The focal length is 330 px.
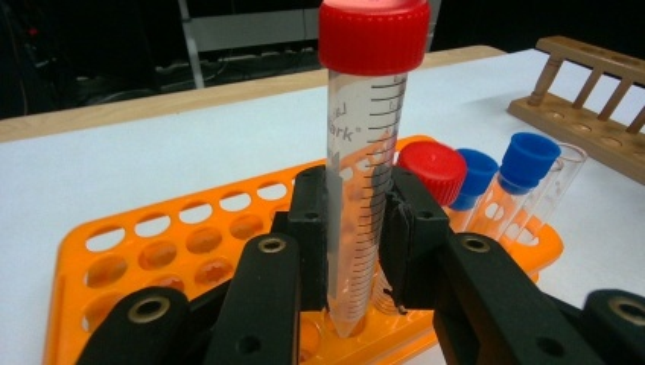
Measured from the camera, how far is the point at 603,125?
348 mm

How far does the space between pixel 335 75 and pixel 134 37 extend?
162.9 cm

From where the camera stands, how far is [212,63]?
201.0 cm

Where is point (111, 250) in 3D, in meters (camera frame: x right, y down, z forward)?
(-0.105, 0.033, 0.163)

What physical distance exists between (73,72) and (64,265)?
1952 mm

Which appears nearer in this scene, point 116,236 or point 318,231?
point 318,231

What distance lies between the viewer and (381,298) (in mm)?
137

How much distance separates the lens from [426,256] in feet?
0.24

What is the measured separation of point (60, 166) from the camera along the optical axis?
28.3 centimetres

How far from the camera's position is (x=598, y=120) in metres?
0.35

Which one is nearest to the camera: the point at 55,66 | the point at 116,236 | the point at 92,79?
the point at 116,236

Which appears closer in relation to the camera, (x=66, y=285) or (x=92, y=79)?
(x=66, y=285)

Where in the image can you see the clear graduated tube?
(364, 189)

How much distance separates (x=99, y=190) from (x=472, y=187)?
274 millimetres

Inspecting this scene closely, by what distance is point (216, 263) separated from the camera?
16.3 cm

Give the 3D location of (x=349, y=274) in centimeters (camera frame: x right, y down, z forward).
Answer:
(0.7, 2.5, 9.0)

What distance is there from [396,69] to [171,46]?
217.5 centimetres

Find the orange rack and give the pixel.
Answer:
(98, 251)

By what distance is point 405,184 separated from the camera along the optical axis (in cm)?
7.9
